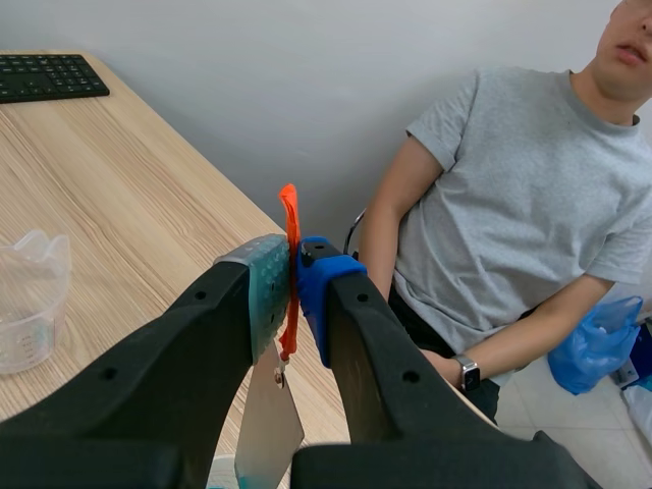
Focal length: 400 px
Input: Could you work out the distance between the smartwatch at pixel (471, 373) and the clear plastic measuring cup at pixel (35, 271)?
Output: Roughly 0.670 m
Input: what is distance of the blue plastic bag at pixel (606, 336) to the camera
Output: Roughly 1.612 m
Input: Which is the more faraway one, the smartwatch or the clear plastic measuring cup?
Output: The smartwatch
